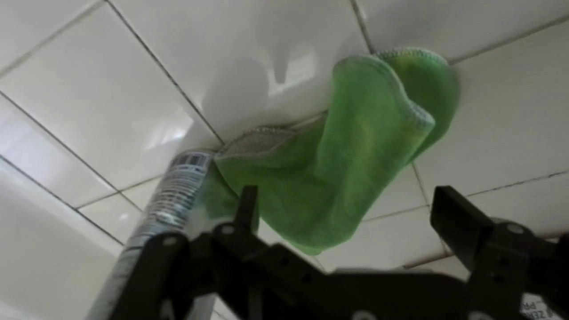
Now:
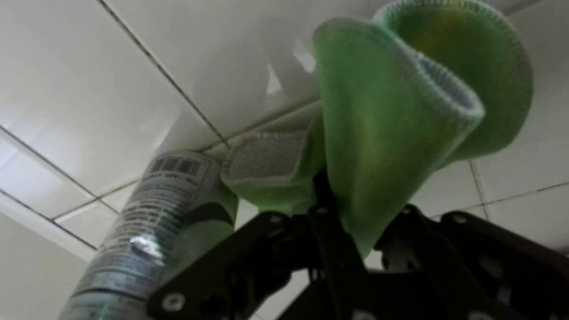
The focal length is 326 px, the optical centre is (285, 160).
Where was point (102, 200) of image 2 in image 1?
[122, 193]
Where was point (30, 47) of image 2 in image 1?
[79, 70]
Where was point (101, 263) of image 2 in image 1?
[137, 230]
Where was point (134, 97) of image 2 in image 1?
[156, 108]
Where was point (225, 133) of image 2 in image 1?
[225, 137]
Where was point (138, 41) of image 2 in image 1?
[162, 67]
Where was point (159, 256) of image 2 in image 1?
[176, 224]
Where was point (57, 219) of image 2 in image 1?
[80, 209]
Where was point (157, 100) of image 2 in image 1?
[173, 111]
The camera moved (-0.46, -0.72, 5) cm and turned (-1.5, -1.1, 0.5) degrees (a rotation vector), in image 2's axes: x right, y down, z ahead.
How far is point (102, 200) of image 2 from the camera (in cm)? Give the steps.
Same point in image 1: (122, 193)
Lens distortion: small
Without the rotation = (122, 193) rotated by (1.5, 1.1, -0.5) degrees = (130, 186)
Parallax in x = 130 - 102 = 28 px
Pixels from centre = 130 - 285 = -155 px
Depth = (focal length * move right - pixels from centre * move ahead) / parallax = (326 * (-0.46) - (-155) * 5) / 28 = (-149.96 - (-775)) / 28 = 625.04 / 28 = 22.3 cm
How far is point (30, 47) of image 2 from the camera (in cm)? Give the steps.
Same point in image 1: (79, 70)
Lens distortion: small
Without the rotation = (79, 70) rotated by (1.5, 1.1, -0.5) degrees = (85, 64)
Parallax in x = 85 - 30 = 55 px
Pixels from centre = 85 - 285 = -200 px
Depth = (focal length * move right - pixels from centre * move ahead) / parallax = (326 * (-0.46) - (-200) * 5) / 55 = (-149.96 - (-1000)) / 55 = 850.04 / 55 = 15.5 cm
